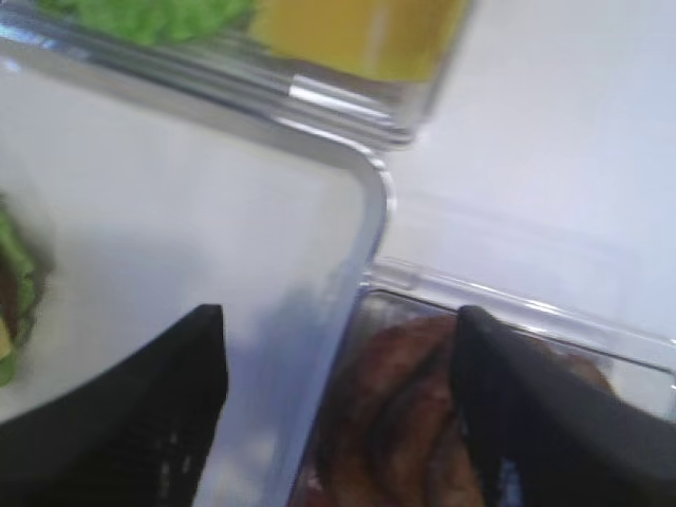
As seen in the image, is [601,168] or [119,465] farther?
[601,168]

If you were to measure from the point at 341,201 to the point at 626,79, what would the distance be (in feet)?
0.47

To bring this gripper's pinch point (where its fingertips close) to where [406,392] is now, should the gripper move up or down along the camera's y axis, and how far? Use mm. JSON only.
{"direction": "down", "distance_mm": 34}

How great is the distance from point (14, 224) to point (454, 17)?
0.769ft

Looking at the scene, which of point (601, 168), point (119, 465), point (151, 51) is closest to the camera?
point (119, 465)

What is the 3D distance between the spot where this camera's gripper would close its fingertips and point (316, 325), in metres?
0.14

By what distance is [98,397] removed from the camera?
0.252 feet

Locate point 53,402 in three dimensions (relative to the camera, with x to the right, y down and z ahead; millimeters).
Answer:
(-42, 24, 75)

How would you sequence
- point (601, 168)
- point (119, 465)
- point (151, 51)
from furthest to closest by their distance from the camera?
point (601, 168), point (151, 51), point (119, 465)

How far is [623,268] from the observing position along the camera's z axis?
245 millimetres

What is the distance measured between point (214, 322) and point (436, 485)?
13.4 cm

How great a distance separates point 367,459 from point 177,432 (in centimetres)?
13.2

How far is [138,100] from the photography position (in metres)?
0.26

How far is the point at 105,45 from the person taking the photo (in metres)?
0.23

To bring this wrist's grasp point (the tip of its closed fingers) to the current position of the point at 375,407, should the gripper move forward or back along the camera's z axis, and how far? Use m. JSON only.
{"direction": "forward", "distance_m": 0.073}

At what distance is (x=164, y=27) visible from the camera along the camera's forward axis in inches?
8.50

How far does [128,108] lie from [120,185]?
0.04 metres

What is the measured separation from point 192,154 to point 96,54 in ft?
0.20

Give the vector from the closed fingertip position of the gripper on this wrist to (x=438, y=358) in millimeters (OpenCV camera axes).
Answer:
(38, 21, 73)

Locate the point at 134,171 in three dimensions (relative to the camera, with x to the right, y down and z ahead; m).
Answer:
(-0.104, -0.033, 0.261)

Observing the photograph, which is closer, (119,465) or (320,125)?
(119,465)

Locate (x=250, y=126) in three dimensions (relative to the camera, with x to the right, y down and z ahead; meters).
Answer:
(-0.044, -0.055, 0.253)

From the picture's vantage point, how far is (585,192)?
246 mm

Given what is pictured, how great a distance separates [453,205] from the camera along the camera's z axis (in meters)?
0.25

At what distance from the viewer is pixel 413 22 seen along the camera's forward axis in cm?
19.9

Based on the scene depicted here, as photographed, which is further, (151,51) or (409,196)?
(409,196)

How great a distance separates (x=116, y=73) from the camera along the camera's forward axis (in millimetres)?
241
